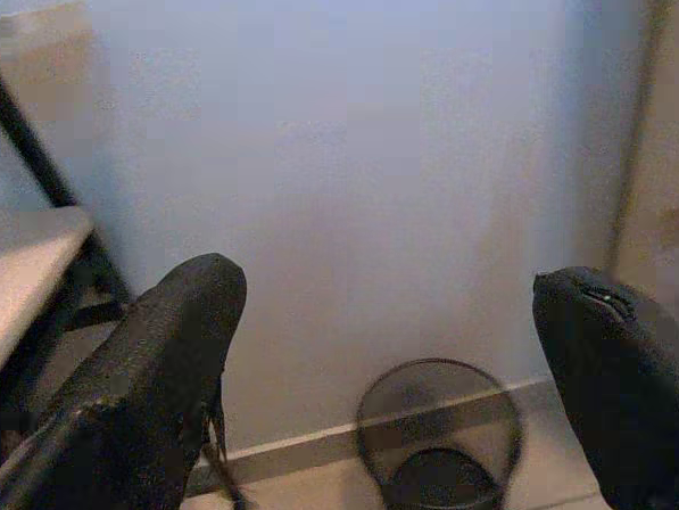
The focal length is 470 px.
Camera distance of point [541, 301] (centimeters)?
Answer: 9.6 centimeters
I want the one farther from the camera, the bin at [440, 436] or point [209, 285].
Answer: The bin at [440, 436]
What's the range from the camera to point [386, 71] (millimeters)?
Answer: 524 millimeters
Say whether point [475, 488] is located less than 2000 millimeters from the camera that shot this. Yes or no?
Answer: Yes
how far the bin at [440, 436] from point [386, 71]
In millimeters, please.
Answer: 676 millimeters
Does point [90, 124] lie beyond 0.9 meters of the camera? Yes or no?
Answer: No
